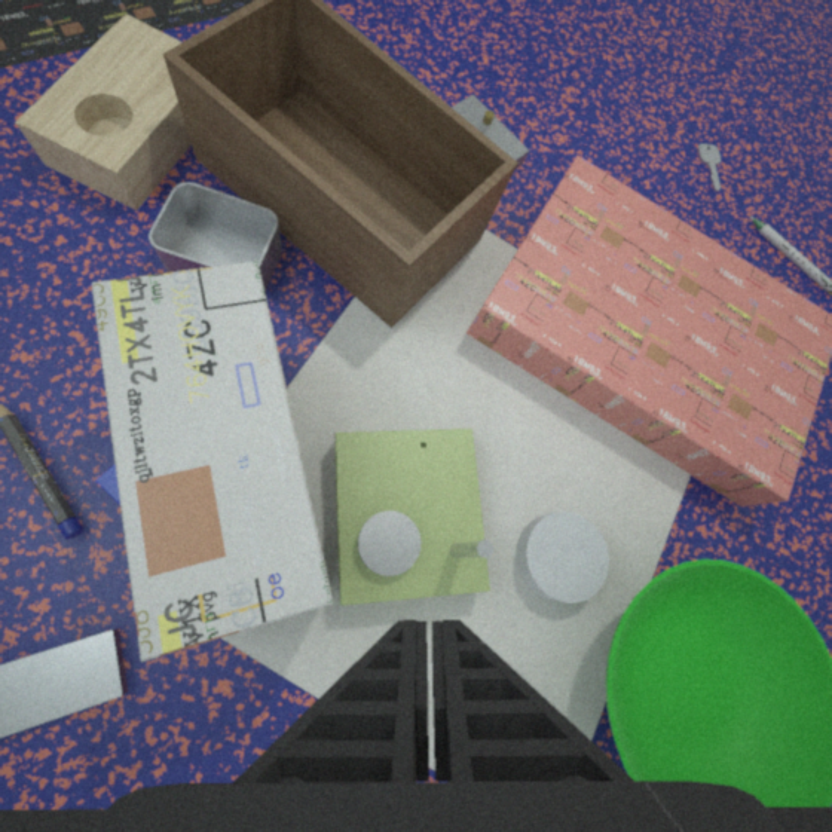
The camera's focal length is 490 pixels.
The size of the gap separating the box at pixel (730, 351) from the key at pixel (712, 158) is 103 mm.
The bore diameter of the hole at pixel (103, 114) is 35 mm.
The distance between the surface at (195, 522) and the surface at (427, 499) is 140 mm.
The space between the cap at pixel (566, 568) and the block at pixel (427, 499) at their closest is 28 mm.
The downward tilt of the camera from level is 71 degrees.
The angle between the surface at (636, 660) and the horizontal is 4 degrees.
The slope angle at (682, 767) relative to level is 37 degrees.
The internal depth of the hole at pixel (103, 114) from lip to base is 18 mm.
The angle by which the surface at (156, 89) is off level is 0 degrees.
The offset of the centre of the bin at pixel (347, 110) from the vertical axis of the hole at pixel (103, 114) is 159 mm.
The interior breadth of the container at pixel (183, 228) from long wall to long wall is 51 mm.
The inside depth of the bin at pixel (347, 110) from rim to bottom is 75 mm.
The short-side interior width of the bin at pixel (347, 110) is 96 mm.
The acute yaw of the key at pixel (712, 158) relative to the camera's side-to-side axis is 89 degrees.
